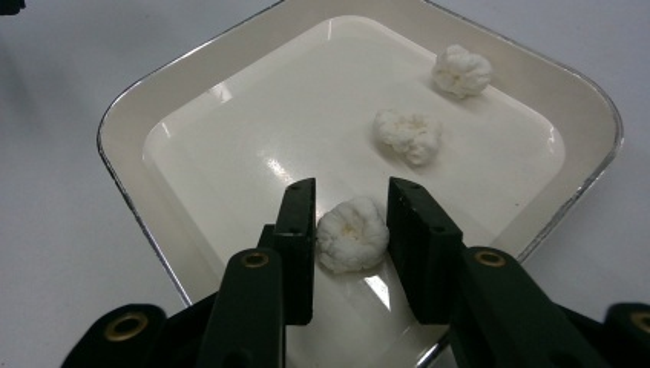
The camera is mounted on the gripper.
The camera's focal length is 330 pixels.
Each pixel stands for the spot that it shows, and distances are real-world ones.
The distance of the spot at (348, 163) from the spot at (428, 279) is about 2.6 in.
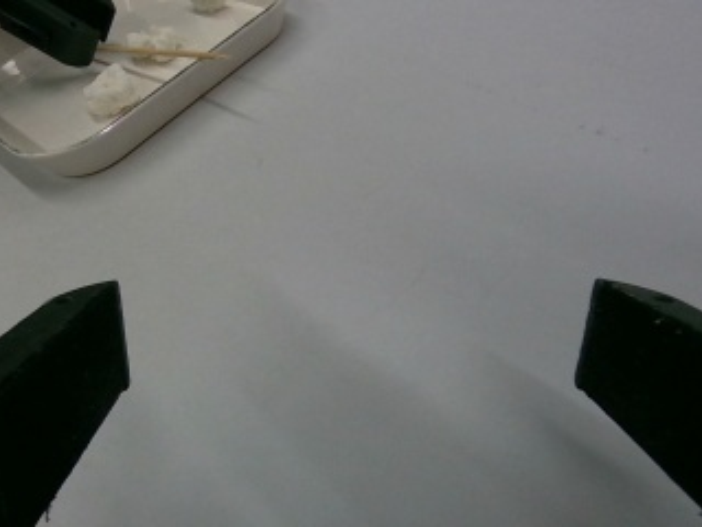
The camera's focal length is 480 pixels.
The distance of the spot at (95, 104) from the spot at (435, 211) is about 6.0 in.
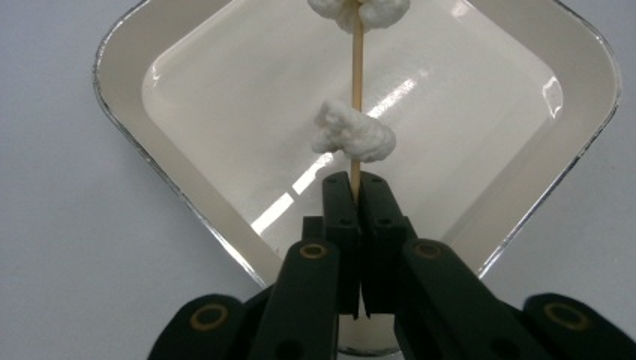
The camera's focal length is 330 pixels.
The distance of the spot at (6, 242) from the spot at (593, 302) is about 8.3 in.
